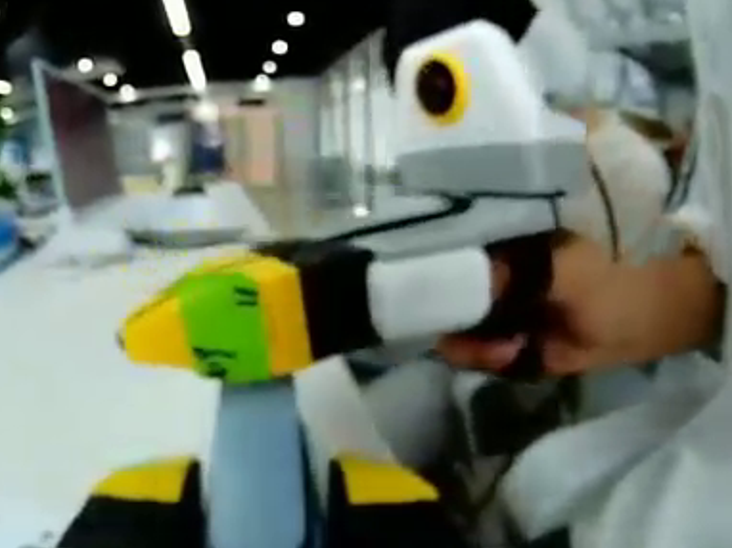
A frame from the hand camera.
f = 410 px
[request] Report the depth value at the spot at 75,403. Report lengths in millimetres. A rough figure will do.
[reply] 147 millimetres
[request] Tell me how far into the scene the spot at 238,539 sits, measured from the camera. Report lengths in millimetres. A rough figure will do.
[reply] 66 millimetres
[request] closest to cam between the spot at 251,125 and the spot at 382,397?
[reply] The spot at 382,397
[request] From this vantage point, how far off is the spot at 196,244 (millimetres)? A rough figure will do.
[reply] 436 millimetres
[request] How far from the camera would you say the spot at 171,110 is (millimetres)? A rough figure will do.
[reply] 5341 millimetres
